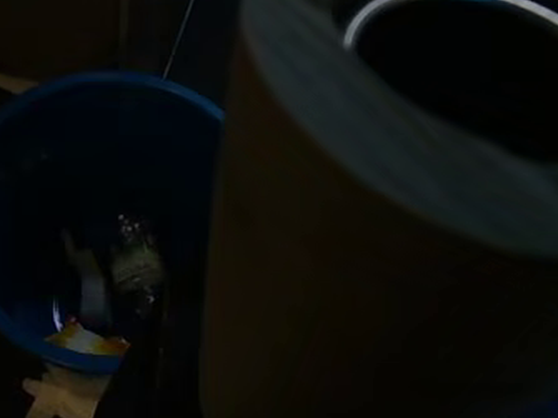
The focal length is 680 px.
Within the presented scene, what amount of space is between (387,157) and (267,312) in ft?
0.071

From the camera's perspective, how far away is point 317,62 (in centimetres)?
5.0

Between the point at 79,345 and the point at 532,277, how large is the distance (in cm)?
69.2

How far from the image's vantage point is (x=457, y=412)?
0.208 ft

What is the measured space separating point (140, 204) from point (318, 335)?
0.720 metres

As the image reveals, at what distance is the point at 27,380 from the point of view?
717 mm

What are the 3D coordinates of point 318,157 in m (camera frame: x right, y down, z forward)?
(0.003, -0.004, 0.047)

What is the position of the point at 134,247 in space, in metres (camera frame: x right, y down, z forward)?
(-0.164, 0.042, 0.758)

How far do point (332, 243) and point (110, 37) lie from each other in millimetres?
776

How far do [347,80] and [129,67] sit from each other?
0.808 metres

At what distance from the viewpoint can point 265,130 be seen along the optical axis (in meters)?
0.051

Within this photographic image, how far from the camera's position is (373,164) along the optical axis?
47mm

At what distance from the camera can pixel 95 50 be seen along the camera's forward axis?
2.615ft

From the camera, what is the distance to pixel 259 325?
0.211 feet

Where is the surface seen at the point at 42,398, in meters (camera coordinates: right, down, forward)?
(-0.251, 0.200, 0.713)

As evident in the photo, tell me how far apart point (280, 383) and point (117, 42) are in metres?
0.768

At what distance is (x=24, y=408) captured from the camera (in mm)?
710

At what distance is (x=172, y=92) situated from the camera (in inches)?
24.02
